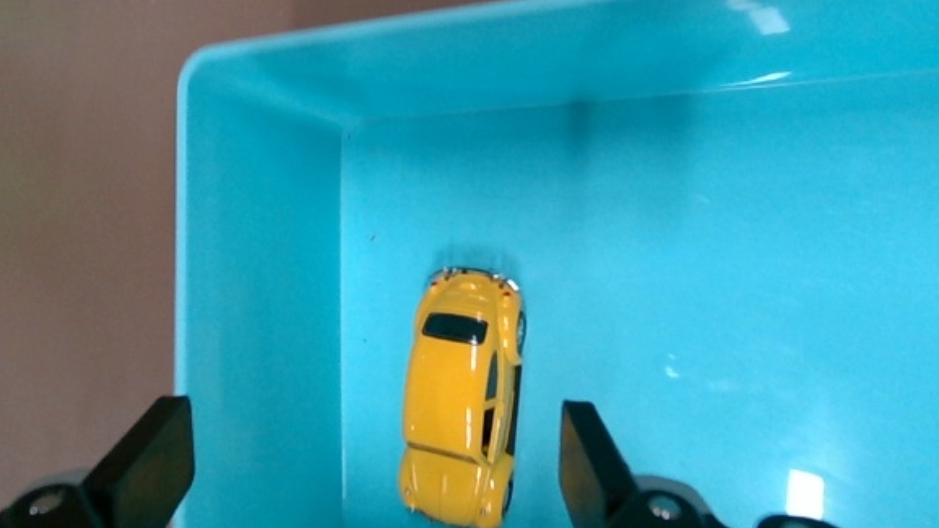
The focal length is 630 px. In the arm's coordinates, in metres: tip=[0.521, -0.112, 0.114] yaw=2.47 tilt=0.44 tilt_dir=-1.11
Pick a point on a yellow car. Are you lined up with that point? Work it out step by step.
Yellow car: pixel (463, 366)
Where the gripper would land: (483, 352)
Gap right in the picture: about -0.007 m
Gap up in the picture: about -0.006 m
Picture right, in the arm's axes = (cos(yaw), sin(yaw)) = (cos(2.47), sin(2.47)) = (-0.783, 0.622)
Picture up, in the arm's axes = (-sin(yaw), cos(yaw)) = (-0.622, -0.783)
Move = gap right * picture right + gap up * picture up = -0.007 * (-0.783, 0.622) + (-0.006) * (-0.622, -0.783) = (0.009, 0.000) m
Target = tip + move = (0.521, -0.112) + (0.009, 0.000) = (0.530, -0.112) m
Length of the move = sqrt(0.009^2 + 0.000^2) = 0.009 m
Lined up (within 0.02 m)? 0.009 < 0.02, so yes
